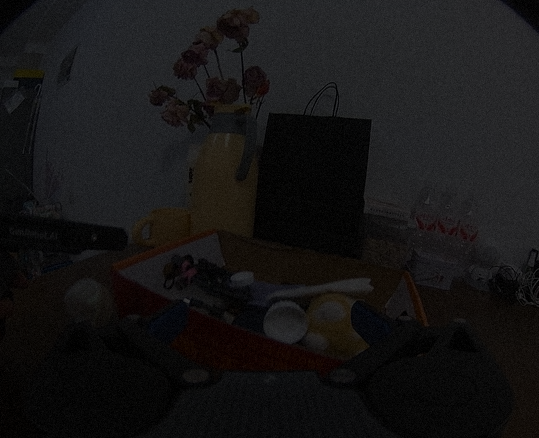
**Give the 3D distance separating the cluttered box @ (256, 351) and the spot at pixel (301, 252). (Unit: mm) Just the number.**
227

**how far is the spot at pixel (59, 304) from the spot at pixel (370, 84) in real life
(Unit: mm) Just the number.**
797

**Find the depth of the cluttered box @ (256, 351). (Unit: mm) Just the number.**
179

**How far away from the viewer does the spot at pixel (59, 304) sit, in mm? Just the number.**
250

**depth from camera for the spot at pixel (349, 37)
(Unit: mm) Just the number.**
499

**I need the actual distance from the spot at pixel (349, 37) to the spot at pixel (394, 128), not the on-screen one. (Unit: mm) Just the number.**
299

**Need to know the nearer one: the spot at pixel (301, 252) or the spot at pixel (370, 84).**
spot at pixel (301, 252)

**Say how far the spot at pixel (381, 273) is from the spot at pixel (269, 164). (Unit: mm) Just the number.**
367

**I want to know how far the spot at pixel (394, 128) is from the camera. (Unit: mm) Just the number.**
531

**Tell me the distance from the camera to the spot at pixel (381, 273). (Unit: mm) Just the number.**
346

